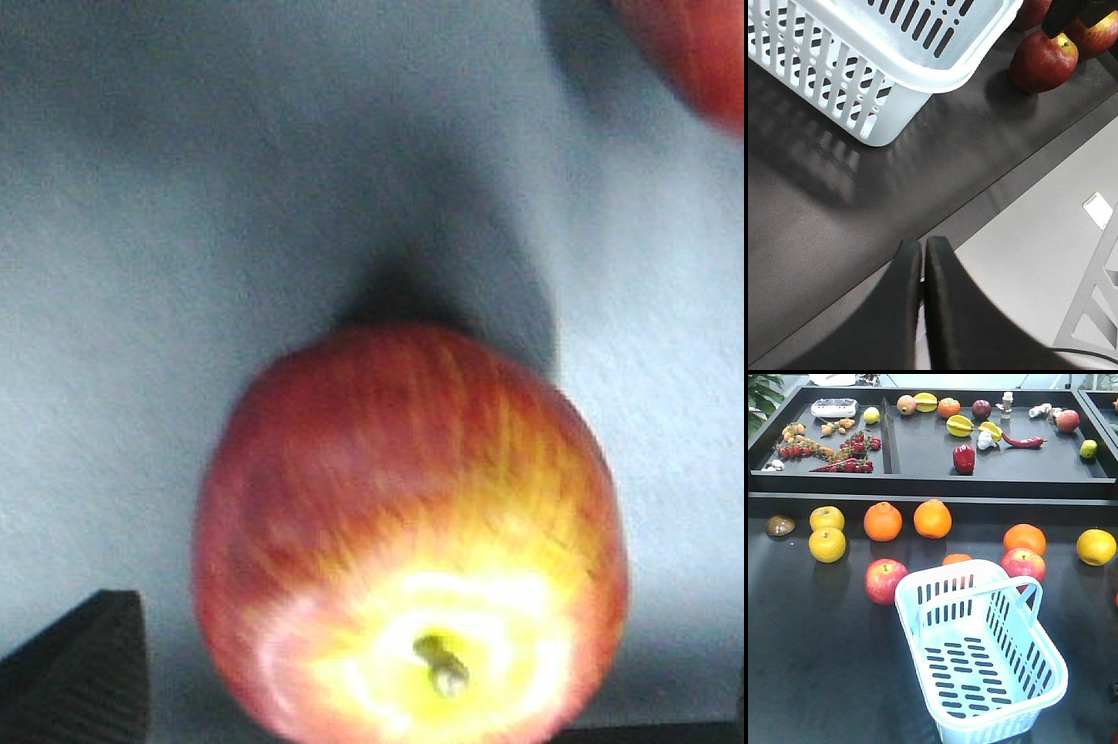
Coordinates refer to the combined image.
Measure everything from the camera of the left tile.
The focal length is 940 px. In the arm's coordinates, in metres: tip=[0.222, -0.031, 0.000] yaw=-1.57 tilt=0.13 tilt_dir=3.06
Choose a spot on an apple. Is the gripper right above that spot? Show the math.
Apple: at (392, 528)
Where the gripper would land: (445, 577)
Offset right in the image ≈ -0.008 m
Offset up in the image ≈ 0.006 m
Image right, in the arm's axes = (cos(yaw), sin(yaw)) = (cos(-1.57), sin(-1.57)) = (0.001, -1.000)
Image up, in the arm's axes = (-sin(yaw), cos(yaw)) = (1.000, 0.001)
Move = offset right × image right + offset up × image up = -0.008 × (0.001, -1.000) + 0.006 × (1.000, 0.001) = (0.006, 0.008) m
Target = tip + move = (0.222, -0.031) + (0.006, 0.008) = (0.228, -0.023) m
Distance to move = √(0.006² + 0.008²) = 0.010 m
Lined up (within 0.02 m)? 0.010 < 0.02, so yes
